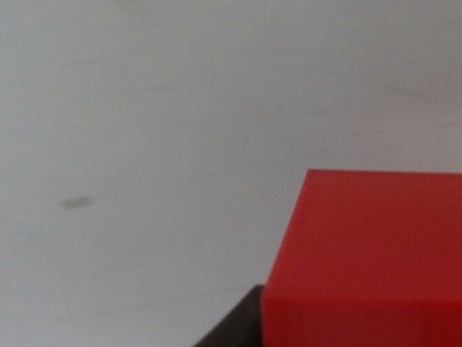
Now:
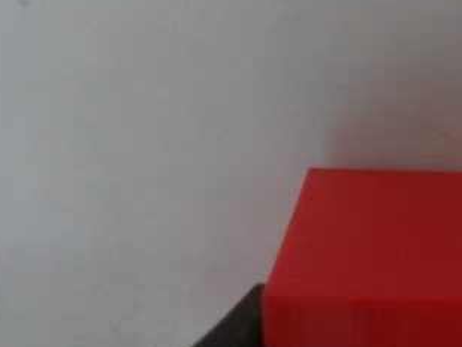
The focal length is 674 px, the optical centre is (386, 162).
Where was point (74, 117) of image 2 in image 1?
out of view
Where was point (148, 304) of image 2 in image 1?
out of view
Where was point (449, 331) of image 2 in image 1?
moved
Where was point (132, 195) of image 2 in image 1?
out of view
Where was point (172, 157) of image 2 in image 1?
out of view
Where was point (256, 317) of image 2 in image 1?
on the gripper
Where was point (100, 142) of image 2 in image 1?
out of view
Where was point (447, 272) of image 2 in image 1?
on the gripper
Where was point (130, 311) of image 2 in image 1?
out of view
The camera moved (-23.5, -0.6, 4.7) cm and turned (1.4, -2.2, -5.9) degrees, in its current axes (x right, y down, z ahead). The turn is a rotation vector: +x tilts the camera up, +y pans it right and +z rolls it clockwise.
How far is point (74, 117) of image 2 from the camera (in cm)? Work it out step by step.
In image 1: out of view, so can't triangulate
Depth ≈ 14.2 cm
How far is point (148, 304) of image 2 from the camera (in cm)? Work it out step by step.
In image 1: out of view, so can't triangulate
Depth ≈ 15.1 cm
